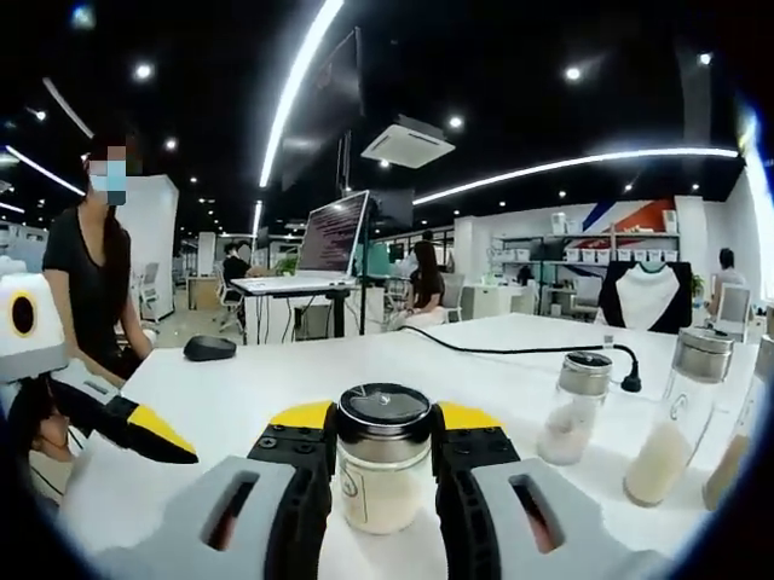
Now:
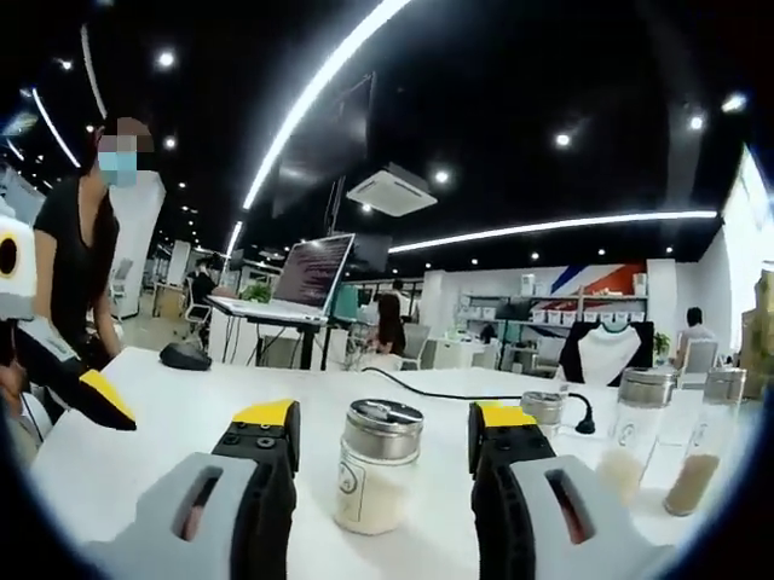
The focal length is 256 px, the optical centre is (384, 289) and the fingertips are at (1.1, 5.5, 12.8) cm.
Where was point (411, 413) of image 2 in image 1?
[416, 405]
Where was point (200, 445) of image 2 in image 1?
[235, 447]
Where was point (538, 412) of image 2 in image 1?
[581, 379]
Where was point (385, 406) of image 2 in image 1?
[388, 398]
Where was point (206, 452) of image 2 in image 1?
[241, 456]
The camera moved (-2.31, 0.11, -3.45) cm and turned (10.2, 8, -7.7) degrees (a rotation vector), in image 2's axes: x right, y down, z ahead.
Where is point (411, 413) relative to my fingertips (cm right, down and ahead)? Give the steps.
In image 1: (416, 405)
Lens distortion: too large to triangulate
Depth by eye: about 13.3 cm
Right of the camera: about 1.5 cm
Down from the camera: about 7.1 cm
From the fingertips = (right, down, depth) - fingertips = (1.5, 7.1, 13.3) - (1.1, 5.5, 12.8) = (0.4, 1.6, 0.5) cm
Is that point where the fingertips would close? maybe
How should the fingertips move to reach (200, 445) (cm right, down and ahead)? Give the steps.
In image 1: (235, 447)
Lens distortion: too large to triangulate
Depth by eye: about 14.6 cm
Right of the camera: about -16.0 cm
Down from the camera: about 13.5 cm
From the fingertips = (right, down, depth) - fingertips = (-16.0, 13.5, 14.6) - (1.1, 5.5, 12.8) = (-17.1, 8.0, 1.8) cm
Is that point where the fingertips would close? no
